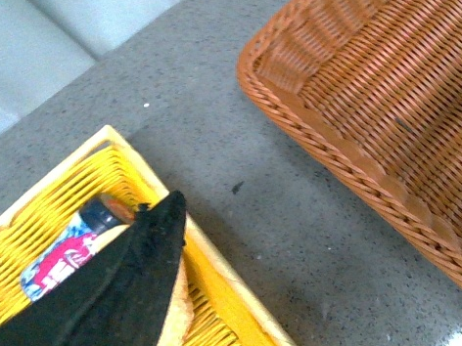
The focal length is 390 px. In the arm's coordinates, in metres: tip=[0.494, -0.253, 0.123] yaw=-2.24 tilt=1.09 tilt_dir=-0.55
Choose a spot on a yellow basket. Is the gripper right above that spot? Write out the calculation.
Yellow basket: pixel (234, 329)
Where the gripper would land: (361, 313)
Error right in the image: about -0.087 m
Error up in the image: about -0.011 m
Image right, in the arm's axes = (cos(yaw), sin(yaw)) = (cos(-2.24), sin(-2.24)) = (-0.620, -0.784)
Image up, in the arm's axes = (-sin(yaw), cos(yaw)) = (0.784, -0.620)
Move = error right * image right + error up * image up = -0.087 * (-0.620, -0.784) + (-0.011) * (0.784, -0.620) = (0.045, 0.075) m
New position = tip + move = (0.494, -0.253) + (0.045, 0.075) = (0.539, -0.178) m
Length of the move = sqrt(0.045^2 + 0.075^2) = 0.087 m
Lined up (within 0.02 m)? 0.087 >= 0.02, so no
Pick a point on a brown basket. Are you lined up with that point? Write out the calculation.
Brown basket: pixel (378, 67)
Where the gripper would land: (361, 313)
Error right in the image: about 0.031 m
Error up in the image: about 0.190 m
Image right, in the arm's axes = (cos(yaw), sin(yaw)) = (cos(-2.24), sin(-2.24)) = (-0.620, -0.784)
Image up, in the arm's axes = (-sin(yaw), cos(yaw)) = (0.784, -0.620)
Move = error right * image right + error up * image up = 0.031 * (-0.620, -0.784) + 0.190 * (0.784, -0.620) = (0.130, -0.142) m
New position = tip + move = (0.494, -0.253) + (0.130, -0.142) = (0.624, -0.395) m
Length of the move = sqrt(0.130^2 + (-0.142)^2) = 0.193 m
Lined up (within 0.02 m)? 0.193 >= 0.02, so no
